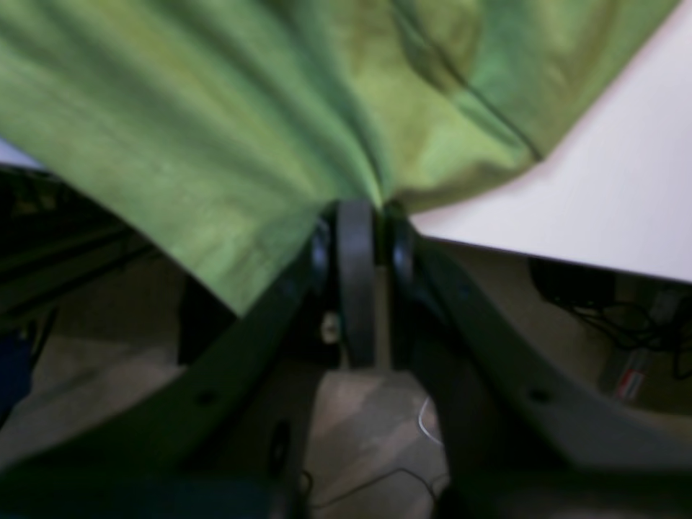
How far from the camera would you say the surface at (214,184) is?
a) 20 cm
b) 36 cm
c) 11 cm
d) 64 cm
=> c
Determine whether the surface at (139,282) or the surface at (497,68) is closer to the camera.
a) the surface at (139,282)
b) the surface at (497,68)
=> b
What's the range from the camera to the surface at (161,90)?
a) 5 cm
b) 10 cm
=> b
